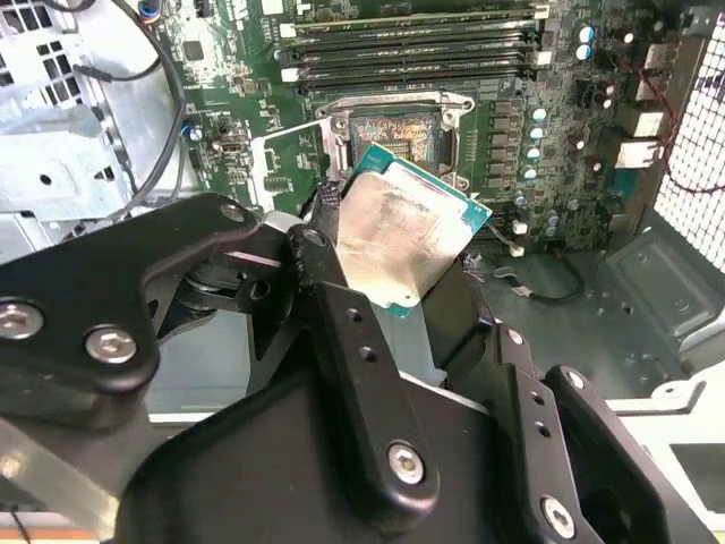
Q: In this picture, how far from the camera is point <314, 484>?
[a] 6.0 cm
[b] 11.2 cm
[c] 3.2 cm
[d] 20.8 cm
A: [a] 6.0 cm
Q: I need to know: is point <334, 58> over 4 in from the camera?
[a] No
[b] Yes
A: [b] Yes
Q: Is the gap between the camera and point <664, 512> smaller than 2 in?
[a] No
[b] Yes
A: [a] No
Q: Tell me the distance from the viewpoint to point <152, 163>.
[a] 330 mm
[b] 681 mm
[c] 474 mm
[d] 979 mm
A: [a] 330 mm
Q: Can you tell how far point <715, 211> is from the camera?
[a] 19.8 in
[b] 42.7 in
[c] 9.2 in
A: [c] 9.2 in
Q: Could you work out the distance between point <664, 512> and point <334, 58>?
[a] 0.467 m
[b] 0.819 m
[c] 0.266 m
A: [c] 0.266 m
